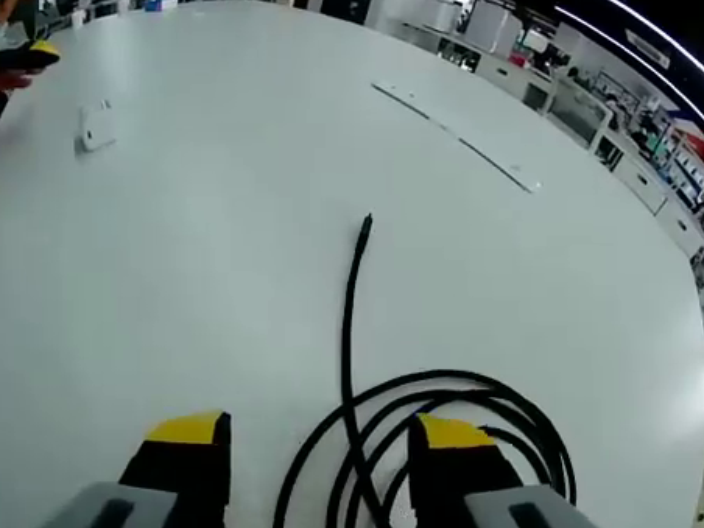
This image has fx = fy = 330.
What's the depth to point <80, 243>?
Close to 164 mm.

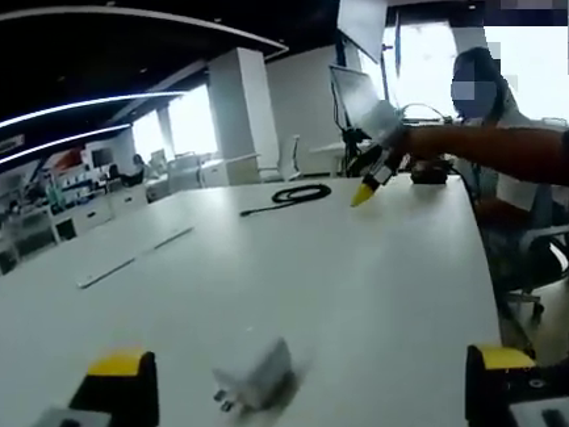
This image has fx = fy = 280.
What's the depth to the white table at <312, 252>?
Close to 386 mm.

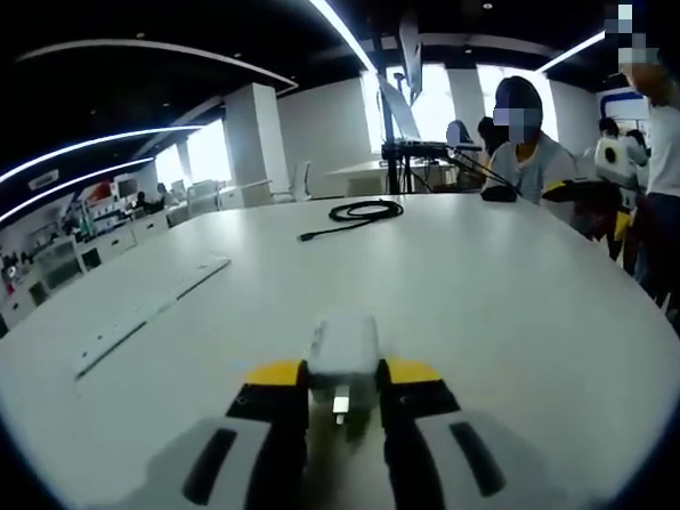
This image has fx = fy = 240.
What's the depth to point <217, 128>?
Close to 4461 mm.

